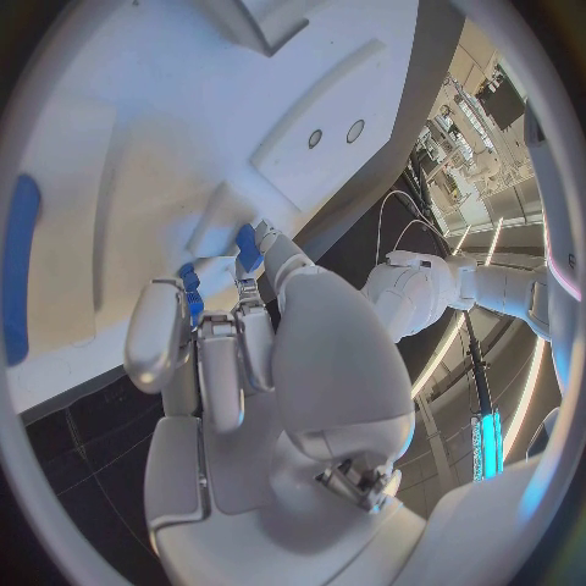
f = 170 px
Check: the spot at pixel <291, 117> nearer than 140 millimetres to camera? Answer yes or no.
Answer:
Yes
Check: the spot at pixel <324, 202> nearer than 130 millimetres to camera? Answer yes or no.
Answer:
No
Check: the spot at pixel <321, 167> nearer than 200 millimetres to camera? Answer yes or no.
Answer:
Yes
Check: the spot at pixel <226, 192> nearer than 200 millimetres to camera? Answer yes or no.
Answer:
Yes
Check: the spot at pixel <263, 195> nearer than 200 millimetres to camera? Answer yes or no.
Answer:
Yes
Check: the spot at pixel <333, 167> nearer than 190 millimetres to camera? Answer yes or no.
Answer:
Yes
